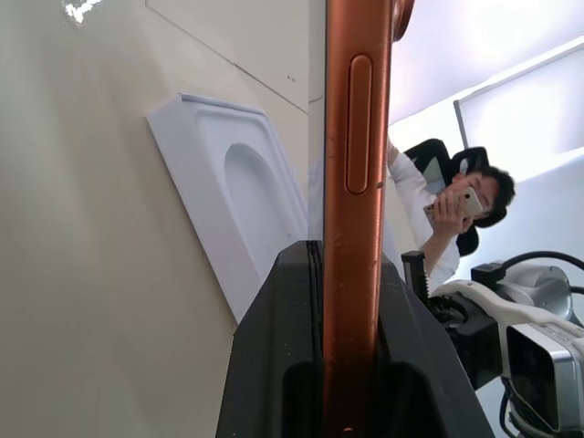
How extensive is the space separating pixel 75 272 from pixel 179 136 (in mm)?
90

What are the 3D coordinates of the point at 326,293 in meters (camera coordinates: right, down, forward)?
(0.006, 0.012, 0.061)

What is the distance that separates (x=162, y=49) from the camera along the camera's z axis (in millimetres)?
207

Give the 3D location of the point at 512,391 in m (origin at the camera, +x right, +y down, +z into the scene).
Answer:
(0.131, 0.102, 0.212)

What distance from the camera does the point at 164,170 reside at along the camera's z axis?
0.566 ft

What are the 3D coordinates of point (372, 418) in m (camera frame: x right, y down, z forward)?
(0.014, 0.034, 0.062)

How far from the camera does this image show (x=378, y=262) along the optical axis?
60 mm

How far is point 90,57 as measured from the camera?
0.158 metres

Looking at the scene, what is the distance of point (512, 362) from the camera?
206 millimetres

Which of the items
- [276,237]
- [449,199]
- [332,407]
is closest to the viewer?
[332,407]

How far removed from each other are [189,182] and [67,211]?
65 millimetres

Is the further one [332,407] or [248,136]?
[248,136]

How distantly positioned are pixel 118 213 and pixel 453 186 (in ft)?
3.844

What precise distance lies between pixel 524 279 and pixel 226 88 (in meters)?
0.259

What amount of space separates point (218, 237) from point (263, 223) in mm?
56

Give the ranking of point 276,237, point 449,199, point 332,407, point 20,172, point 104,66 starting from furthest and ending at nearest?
point 449,199, point 276,237, point 104,66, point 20,172, point 332,407

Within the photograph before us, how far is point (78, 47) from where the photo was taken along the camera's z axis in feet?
0.506

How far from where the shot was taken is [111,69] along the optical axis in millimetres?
167

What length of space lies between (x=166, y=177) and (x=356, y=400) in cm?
14.1

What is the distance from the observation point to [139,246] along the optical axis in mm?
144

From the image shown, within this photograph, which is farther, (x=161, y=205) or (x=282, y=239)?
(x=282, y=239)

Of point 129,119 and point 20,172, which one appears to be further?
point 129,119

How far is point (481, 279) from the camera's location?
26.8cm
